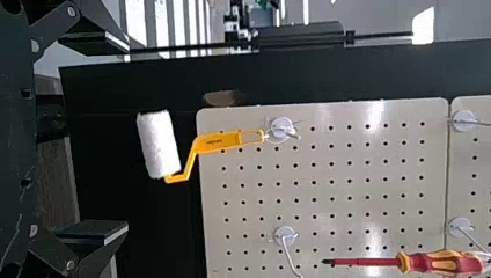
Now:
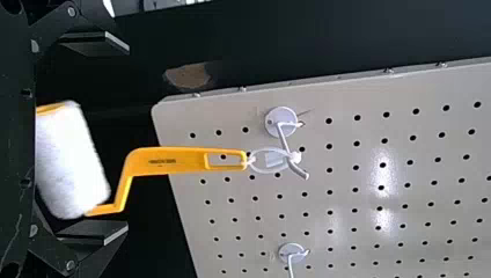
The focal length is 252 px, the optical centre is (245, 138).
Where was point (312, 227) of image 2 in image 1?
[300, 212]
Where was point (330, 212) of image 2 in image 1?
[314, 199]
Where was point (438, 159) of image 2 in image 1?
[385, 161]
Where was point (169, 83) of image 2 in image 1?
[206, 102]
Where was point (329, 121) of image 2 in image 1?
[313, 128]
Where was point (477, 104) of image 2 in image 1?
[403, 125]
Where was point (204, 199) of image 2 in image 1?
[222, 183]
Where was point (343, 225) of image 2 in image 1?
[324, 211]
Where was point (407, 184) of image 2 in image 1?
[367, 179]
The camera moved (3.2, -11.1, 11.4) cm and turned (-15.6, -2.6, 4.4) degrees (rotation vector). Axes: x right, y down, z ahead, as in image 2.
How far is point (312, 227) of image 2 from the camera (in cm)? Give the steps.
Match in image 1: (300, 212)
Lens distortion: small
Corrected for the turn = (300, 212) rotated by (15.6, 2.6, -4.4) degrees = (313, 137)
Parallax in y = 137 - 227 = -90 px
Pixels from centre = 137 - 138 = -1 px
Depth = (focal length × move down - pixels from centre × move ahead) / parallax = (252 × (-11.1) - (-1) × 11.4) / (-90) = (-2797.2 - (-11.4)) / (-90) = -2785.8 / (-90) = 31.0 cm
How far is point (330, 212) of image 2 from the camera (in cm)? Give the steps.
Match in image 1: (314, 199)
Lens distortion: small
Corrected for the turn = (314, 199) rotated by (15.6, 2.6, -4.4) degrees = (326, 124)
Parallax in y = 124 - 212 = -88 px
Pixels from centre = 124 - 138 = -14 px
Depth = (focal length × move down - pixels from centre × move ahead) / parallax = (252 × (-11.1) - (-14) × 11.4) / (-88) = (-2797.2 - (-159.6)) / (-88) = -2637.6 / (-88) = 30.0 cm
